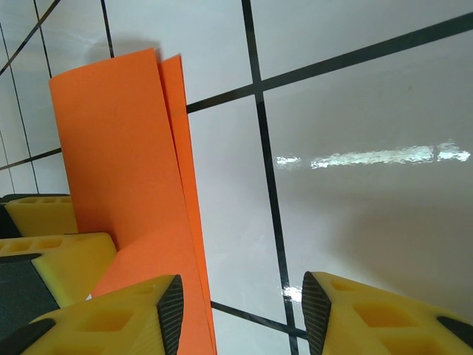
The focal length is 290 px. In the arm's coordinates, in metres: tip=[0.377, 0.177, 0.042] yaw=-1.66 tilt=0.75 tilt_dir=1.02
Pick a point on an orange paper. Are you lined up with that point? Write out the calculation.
Orange paper: pixel (123, 175)
Going straight down, the gripper lands at: (290, 257)
Offset right in the picture ≈ -0.094 m
Offset up in the picture ≈ 0.028 m
Picture right, in the arm's axes = (cos(yaw), sin(yaw)) = (cos(-1.66), sin(-1.66)) = (-0.089, -0.996)
Picture up, in the arm's axes = (-sin(yaw), cos(yaw)) = (0.996, -0.089)
Move = offset right × picture right + offset up × picture up = -0.094 × (-0.089, -0.996) + 0.028 × (0.996, -0.089) = (0.036, 0.091) m
New position = tip + move = (0.377, 0.177) + (0.036, 0.091) = (0.413, 0.268) m
Distance to move = √(0.036² + 0.091²) = 0.098 m
Lined up (within 0.02 m)? 0.098 ≥ 0.02, so no
